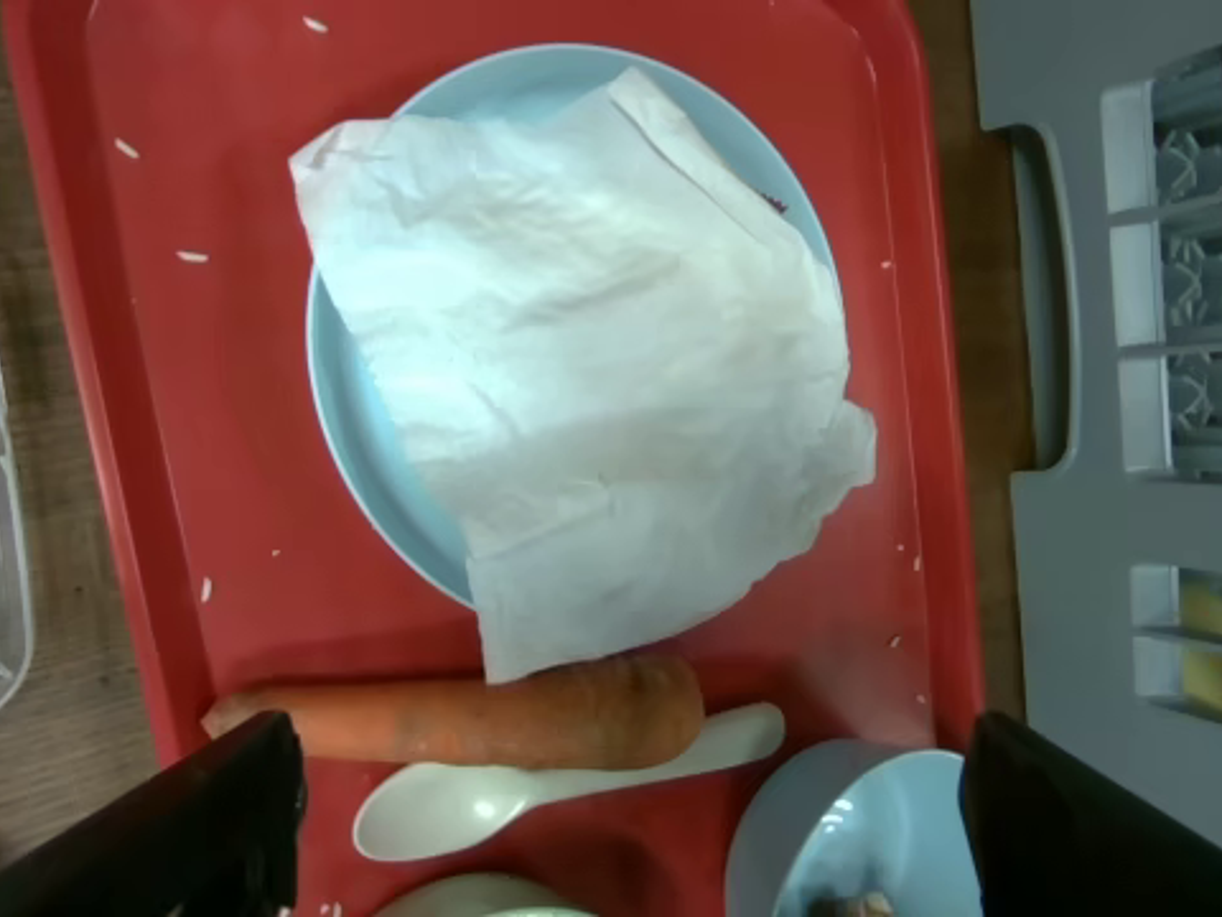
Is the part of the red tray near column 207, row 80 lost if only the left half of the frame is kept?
no
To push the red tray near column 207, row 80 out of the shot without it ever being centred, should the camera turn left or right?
right
